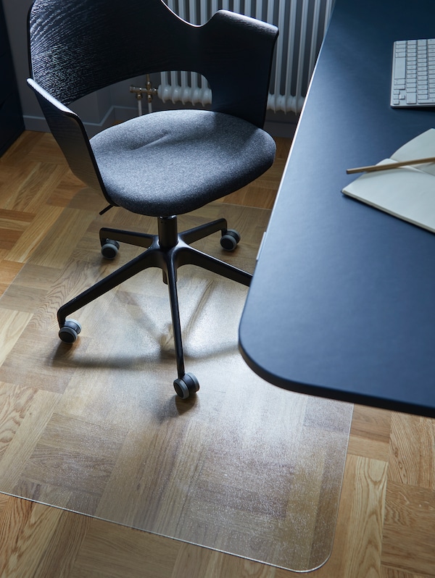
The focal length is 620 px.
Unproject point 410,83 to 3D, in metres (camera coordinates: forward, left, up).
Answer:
(1.22, -0.38, 0.40)

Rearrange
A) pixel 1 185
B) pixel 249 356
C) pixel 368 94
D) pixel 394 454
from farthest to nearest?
pixel 1 185 → pixel 394 454 → pixel 368 94 → pixel 249 356

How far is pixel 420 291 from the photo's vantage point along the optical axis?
78cm

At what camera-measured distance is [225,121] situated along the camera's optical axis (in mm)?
1666

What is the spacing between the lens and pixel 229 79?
1645 mm

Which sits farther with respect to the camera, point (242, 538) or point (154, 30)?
point (154, 30)

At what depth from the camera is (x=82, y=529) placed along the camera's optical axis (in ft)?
4.33

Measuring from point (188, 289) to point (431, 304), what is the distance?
1.18 metres

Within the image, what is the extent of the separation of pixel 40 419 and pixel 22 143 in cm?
144

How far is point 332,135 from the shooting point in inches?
42.8

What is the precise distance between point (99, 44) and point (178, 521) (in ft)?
3.95

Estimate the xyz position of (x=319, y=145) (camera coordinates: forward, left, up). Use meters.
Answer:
(1.06, -0.17, 0.24)

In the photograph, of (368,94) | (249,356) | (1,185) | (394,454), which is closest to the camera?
(249,356)

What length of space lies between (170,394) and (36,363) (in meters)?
0.38

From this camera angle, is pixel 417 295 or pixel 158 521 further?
pixel 158 521

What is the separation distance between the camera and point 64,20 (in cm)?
156

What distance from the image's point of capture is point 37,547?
1.29 meters

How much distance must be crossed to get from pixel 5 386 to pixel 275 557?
31.6 inches

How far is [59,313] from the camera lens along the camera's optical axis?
1681mm

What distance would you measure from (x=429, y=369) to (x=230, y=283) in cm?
125

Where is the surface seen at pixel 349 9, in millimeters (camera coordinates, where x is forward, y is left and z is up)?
(1547, -328, 695)

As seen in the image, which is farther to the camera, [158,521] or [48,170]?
[48,170]

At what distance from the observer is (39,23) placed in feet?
4.91
